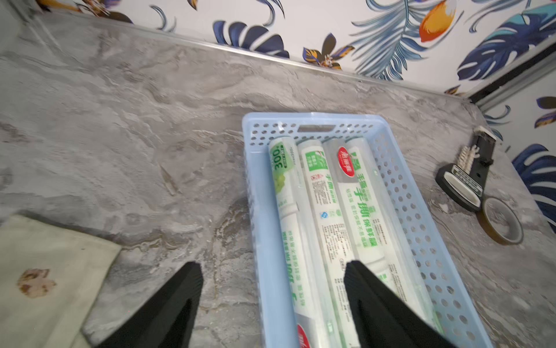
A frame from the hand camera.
1. Gripper needs to face the stained white cloth at pixel (56, 323). What's the shift across and up/down?
Lining the jaws up with the stained white cloth at pixel (56, 323) requires a translation of 0.218 m to the left and 0.133 m down.
2. Which ways, and how much each, should the gripper shift so its fingertips land on the basket at pixel (265, 126)?
Your fingertips get to the basket at pixel (265, 126) if you move the hand 0.013 m to the left, 0.003 m up and 0.226 m forward.
3. By how much should the gripper move forward to bring its tips level with the stained white cloth at pixel (56, 323)?
To be level with the stained white cloth at pixel (56, 323), the gripper must still advance 0.044 m.
